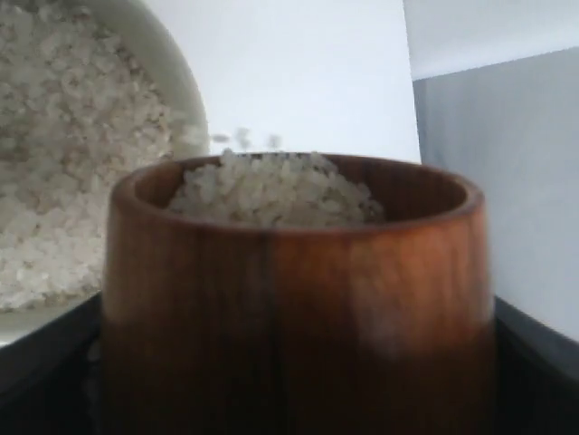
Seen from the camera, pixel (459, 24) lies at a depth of 33.8 centimeters.
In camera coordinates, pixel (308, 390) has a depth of 6.4 centimeters.
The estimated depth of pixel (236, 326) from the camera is 6.4 centimeters.
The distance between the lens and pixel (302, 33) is 28.4 centimeters.
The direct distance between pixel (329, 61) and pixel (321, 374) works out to 26.5 centimeters.
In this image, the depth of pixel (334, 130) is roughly 30.5 centimeters.
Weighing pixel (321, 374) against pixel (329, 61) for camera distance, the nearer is pixel (321, 374).
